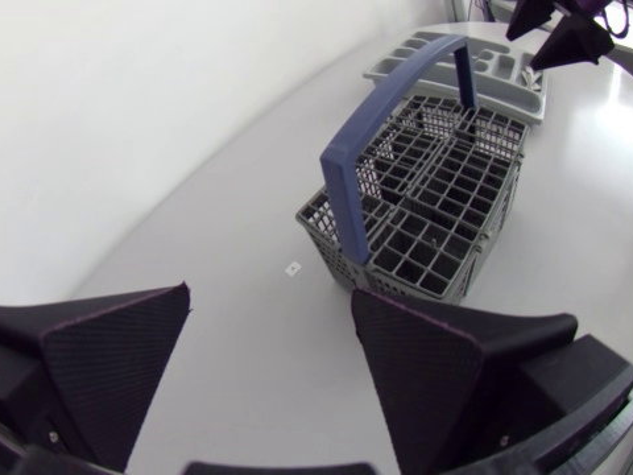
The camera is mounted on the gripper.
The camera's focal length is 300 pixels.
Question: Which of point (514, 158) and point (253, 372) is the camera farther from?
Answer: point (253, 372)

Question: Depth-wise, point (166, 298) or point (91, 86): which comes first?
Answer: point (166, 298)

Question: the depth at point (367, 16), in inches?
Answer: 30

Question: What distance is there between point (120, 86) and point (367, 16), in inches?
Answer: 31

